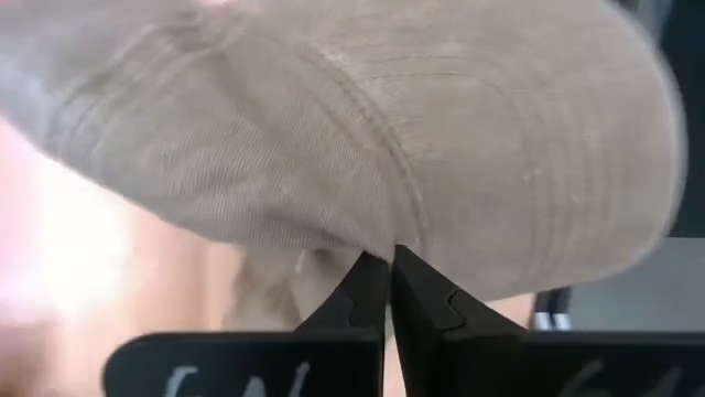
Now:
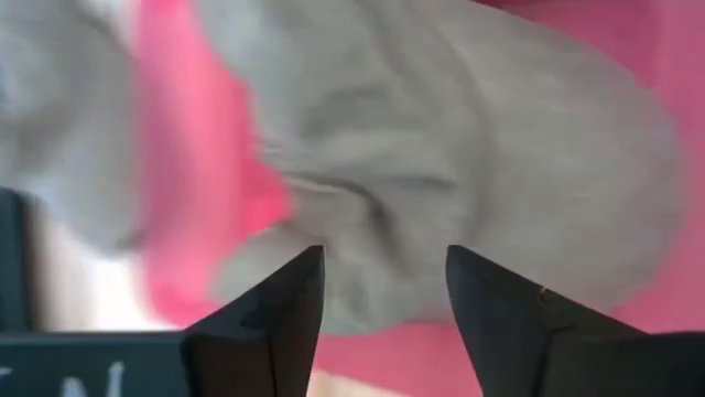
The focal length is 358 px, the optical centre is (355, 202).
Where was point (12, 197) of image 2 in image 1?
out of view
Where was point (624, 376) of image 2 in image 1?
on the gripper
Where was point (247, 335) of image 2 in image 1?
on the gripper
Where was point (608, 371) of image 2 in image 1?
on the gripper
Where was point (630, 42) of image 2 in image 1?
out of view
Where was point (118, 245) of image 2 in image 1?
out of view
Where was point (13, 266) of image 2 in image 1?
out of view
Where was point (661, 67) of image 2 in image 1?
out of view
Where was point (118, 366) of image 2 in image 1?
on the gripper
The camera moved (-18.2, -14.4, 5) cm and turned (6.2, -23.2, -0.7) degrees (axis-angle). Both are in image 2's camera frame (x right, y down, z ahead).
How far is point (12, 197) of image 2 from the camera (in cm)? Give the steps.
Match in image 1: out of view, so can't triangulate
Estimated depth ≈ 33.9 cm
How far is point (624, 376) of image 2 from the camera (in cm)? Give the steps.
Match in image 1: it moves with the camera, so can't triangulate
Estimated depth ≈ 4.5 cm
